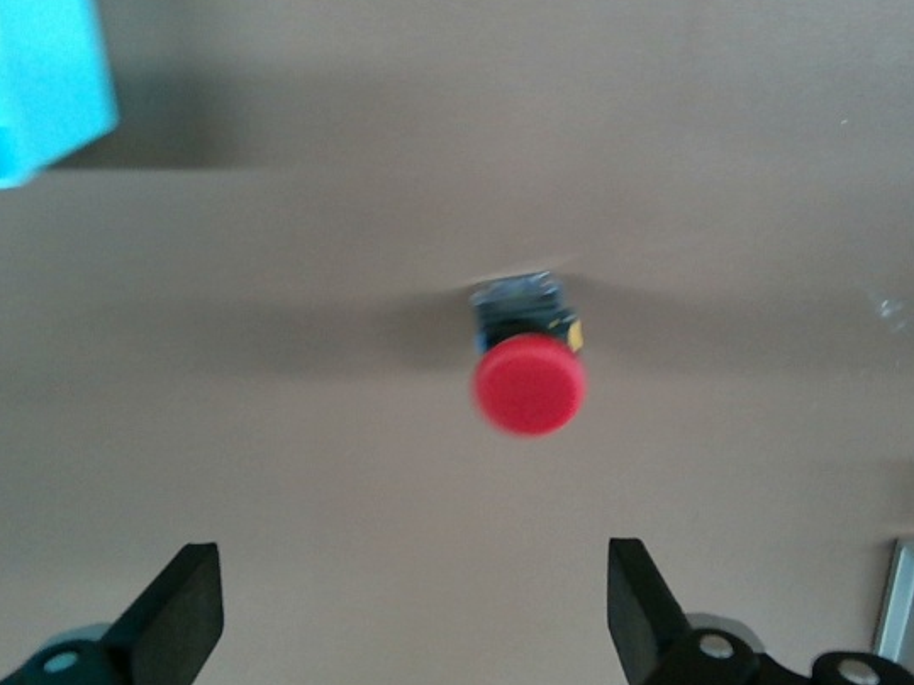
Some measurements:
The horizontal direction the cyan box at 11,83 must move in the image to reach the red button is right.
Sliding the red button over to the cyan box at 11,83 would move it in the image in this vertical direction: up.
